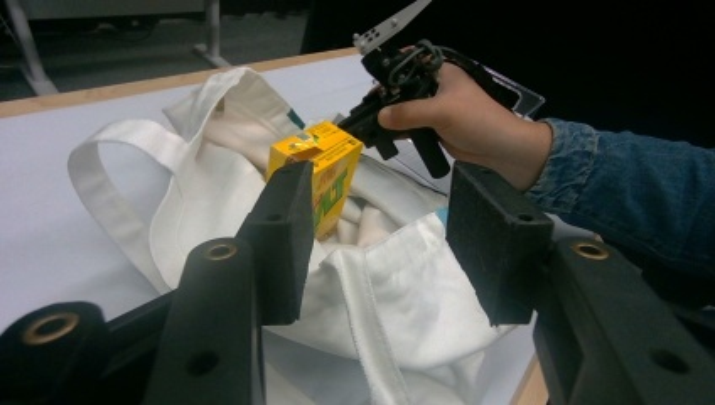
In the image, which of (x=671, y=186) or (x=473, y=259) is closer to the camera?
(x=473, y=259)

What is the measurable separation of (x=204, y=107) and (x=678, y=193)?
15.18 inches

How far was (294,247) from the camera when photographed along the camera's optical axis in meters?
0.084

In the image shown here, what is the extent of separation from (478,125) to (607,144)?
4.52 inches

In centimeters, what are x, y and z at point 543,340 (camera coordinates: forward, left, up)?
(7.9, -4.0, -3.0)

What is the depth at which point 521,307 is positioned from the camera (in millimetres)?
87

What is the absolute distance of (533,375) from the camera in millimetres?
307

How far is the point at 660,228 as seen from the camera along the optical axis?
1.029 ft

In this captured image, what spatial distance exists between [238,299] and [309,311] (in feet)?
0.470

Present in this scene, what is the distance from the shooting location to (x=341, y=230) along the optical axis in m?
0.349

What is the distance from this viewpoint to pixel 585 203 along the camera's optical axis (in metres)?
0.324

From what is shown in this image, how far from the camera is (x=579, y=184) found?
1.046 ft

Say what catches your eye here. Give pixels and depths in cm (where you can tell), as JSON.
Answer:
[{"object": "clear plastic tray", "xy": [523, 97]}, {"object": "white tote bag", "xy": [403, 270], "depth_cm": 23.8}, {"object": "yellow carton", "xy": [324, 166], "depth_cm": 24.8}]

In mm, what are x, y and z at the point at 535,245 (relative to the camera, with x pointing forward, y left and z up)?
(79, -39, -9)

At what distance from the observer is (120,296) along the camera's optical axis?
262 millimetres

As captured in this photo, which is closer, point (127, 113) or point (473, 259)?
point (473, 259)

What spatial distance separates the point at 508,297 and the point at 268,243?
0.186ft

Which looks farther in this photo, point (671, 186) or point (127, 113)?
point (127, 113)
